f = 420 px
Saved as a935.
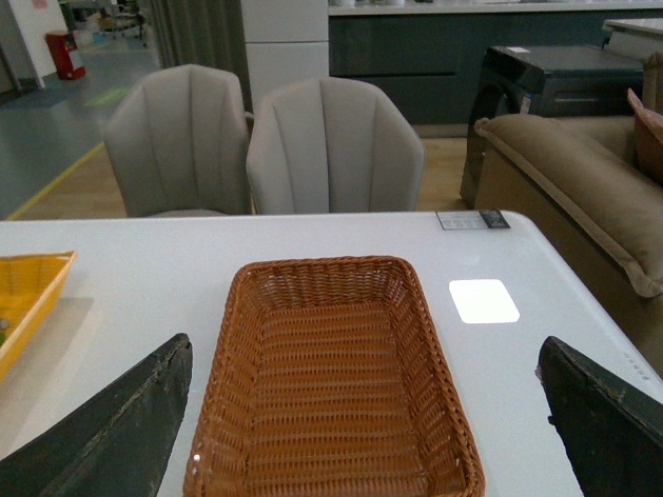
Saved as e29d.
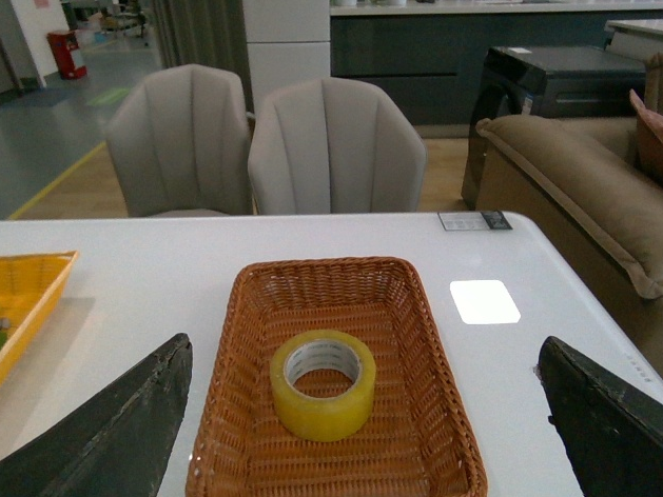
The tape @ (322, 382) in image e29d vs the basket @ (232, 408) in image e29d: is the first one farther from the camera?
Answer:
Yes.
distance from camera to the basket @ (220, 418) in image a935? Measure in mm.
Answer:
Measured from the camera, the basket @ (220, 418) in image a935 is 391mm away.
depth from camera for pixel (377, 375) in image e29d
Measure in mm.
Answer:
Along the camera's viewing axis, pixel (377, 375) in image e29d is 483mm out.
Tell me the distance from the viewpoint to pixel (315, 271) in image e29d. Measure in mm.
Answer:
From the look of it, pixel (315, 271) in image e29d is 578mm from the camera.
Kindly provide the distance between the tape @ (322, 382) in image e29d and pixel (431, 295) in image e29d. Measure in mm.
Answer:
The straight-line distance between the tape @ (322, 382) in image e29d and pixel (431, 295) in image e29d is 235mm.
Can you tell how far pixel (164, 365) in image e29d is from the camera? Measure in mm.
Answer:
Seen from the camera, pixel (164, 365) in image e29d lies at a depth of 84mm.
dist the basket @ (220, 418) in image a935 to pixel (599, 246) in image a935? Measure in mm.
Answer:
The Euclidean distance from the basket @ (220, 418) in image a935 to pixel (599, 246) in image a935 measures 976mm.
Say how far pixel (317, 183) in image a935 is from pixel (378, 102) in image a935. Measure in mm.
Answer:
The straight-line distance between pixel (317, 183) in image a935 and pixel (378, 102) in image a935 is 271mm.
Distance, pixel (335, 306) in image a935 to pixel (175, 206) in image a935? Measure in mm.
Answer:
A straight line from pixel (335, 306) in image a935 to pixel (175, 206) in image a935 would be 1062mm long.
